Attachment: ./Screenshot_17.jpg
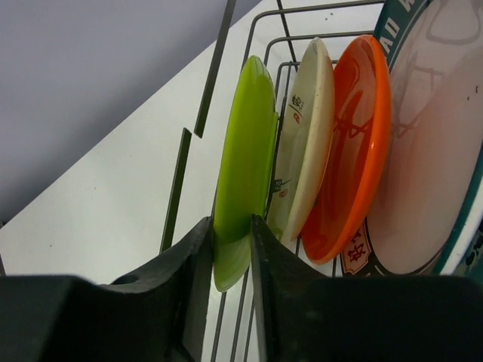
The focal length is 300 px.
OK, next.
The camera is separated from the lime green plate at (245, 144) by 14 centimeters.
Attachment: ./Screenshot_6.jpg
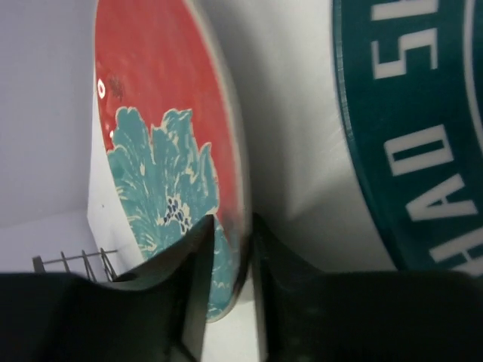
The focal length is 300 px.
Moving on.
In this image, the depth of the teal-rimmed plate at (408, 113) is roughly 7 centimeters.
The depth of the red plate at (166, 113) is 19 centimeters.
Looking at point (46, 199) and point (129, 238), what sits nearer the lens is point (129, 238).
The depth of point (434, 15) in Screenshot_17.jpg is 14 centimeters.
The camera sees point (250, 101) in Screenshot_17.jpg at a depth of 14 centimeters.
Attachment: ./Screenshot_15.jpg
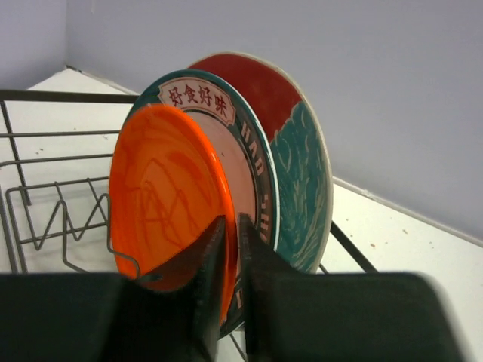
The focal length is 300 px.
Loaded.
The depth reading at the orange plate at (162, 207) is 19 centimeters.
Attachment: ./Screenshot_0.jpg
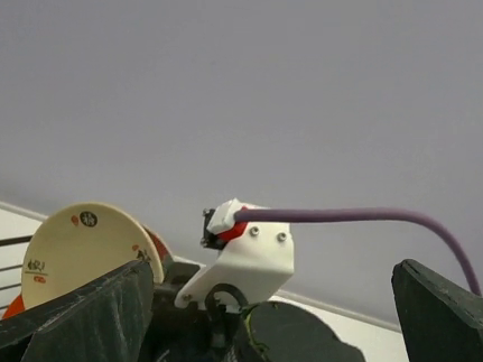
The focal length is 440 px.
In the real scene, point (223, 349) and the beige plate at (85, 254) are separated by 20 centimeters, point to point.
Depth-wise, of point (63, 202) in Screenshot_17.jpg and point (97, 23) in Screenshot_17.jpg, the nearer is point (97, 23) in Screenshot_17.jpg.
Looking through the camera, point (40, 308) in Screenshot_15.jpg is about 3 centimeters away.
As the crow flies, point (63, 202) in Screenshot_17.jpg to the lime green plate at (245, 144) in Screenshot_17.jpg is 32 centimeters.
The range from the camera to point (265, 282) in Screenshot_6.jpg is 7 centimeters.
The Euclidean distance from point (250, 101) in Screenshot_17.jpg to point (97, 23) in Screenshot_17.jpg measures 26 centimeters.
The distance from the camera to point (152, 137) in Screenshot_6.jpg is 21 centimeters.
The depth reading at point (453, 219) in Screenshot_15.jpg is 64 centimeters.
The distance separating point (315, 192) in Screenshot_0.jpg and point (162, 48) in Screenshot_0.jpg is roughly 36 centimeters.
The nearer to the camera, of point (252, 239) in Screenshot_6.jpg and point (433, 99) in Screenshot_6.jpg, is point (433, 99) in Screenshot_6.jpg.
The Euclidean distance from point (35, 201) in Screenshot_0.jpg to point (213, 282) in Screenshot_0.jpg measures 61 centimeters.
